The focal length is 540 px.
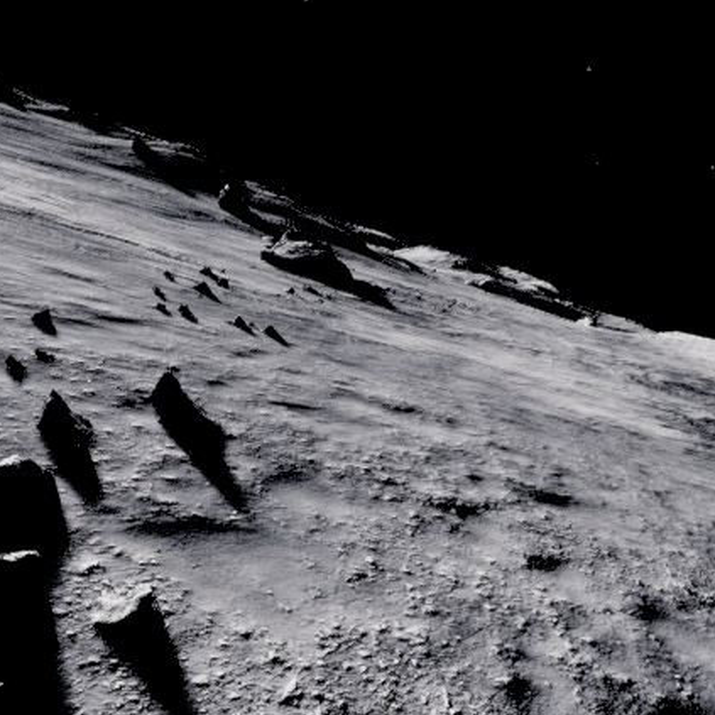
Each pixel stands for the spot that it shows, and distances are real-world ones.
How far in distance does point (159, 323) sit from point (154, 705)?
28.0ft

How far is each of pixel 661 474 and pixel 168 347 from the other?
35.1 feet

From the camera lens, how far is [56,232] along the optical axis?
16896 mm

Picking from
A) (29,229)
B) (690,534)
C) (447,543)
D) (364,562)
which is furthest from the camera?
(29,229)

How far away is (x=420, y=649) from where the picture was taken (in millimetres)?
3985

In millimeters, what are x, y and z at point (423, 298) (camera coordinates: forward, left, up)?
(42474, -5082, 4550)

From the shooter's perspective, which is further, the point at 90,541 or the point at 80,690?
the point at 90,541

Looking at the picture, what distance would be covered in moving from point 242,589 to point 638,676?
3.41 metres

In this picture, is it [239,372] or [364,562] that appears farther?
[239,372]

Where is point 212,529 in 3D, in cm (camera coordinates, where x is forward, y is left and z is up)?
(456, 125, -148)

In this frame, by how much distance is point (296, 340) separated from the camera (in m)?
13.1

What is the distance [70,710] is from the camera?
263 cm

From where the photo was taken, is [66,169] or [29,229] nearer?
[29,229]

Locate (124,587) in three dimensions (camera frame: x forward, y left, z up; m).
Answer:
(3.57, 1.58, -1.56)

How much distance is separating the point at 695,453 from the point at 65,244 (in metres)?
19.0

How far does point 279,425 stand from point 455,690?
434 cm

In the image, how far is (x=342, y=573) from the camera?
15.0 feet

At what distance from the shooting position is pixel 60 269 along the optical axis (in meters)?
12.1

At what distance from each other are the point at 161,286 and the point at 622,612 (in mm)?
12379

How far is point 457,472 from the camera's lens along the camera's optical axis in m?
7.96

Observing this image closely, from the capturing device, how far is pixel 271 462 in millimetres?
6212

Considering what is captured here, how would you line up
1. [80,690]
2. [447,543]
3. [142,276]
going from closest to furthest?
[80,690], [447,543], [142,276]

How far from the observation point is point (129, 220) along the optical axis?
29482mm
